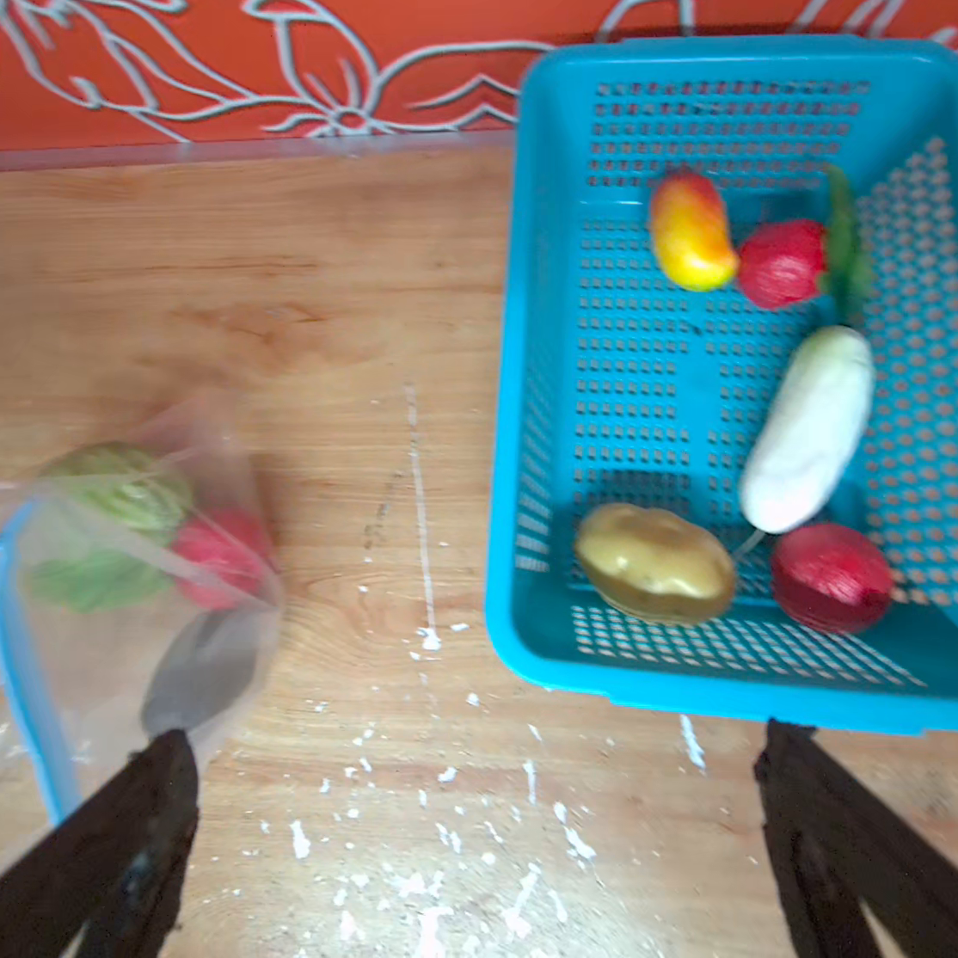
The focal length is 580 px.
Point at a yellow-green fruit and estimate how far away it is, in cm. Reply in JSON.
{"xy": [653, 561], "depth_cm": 33.0}
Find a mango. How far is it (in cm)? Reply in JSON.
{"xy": [687, 230], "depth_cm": 39.2}
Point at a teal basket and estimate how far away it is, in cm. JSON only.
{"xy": [782, 698], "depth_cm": 27.0}
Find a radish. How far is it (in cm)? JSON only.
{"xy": [810, 426], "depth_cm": 34.8}
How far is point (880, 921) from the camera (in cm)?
6.7
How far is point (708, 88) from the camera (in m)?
0.369
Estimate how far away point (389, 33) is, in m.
0.422
